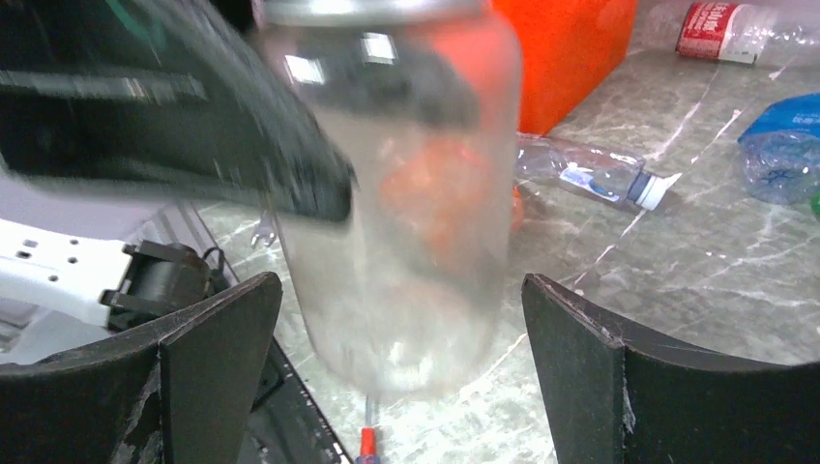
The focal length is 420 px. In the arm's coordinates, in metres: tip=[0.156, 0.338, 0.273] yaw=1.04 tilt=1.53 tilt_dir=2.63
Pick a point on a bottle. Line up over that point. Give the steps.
Bottle: at (593, 169)
Going straight down, the gripper lands at: (401, 282)
Gap right in the picture ~ 0.121 m
Gap up in the picture ~ 0.230 m
Picture right, in the arm's axes = (cos(yaw), sin(yaw)) = (cos(1.04), sin(1.04)) = (0.506, 0.862)
Picture up, in the arm's axes = (-sin(yaw), cos(yaw)) = (-0.862, 0.506)
Move = gap right * picture right + gap up * picture up = 0.121 * (0.506, 0.862) + 0.230 * (-0.862, 0.506) = (-0.137, 0.221) m
Target = tip + move = (0.156, 0.338) + (-0.137, 0.221) = (0.019, 0.559) m
Length of the move = sqrt((-0.137)**2 + 0.221**2) = 0.260 m
Lined up to begin with (within 0.02 m)? 0.260 >= 0.02, so no
